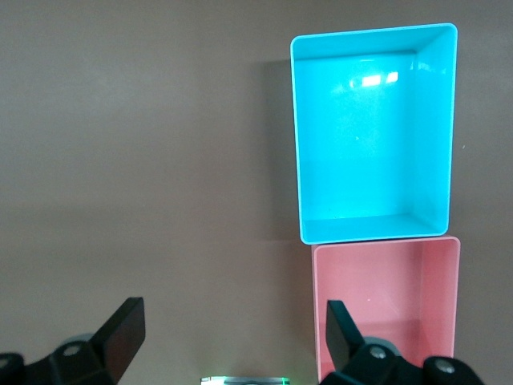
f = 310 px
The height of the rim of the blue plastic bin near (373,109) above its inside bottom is 10 centimeters.
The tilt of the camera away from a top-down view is 11 degrees.
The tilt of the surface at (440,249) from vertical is 6 degrees.
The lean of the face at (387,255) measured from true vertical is 90 degrees.
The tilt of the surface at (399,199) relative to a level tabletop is 0 degrees.
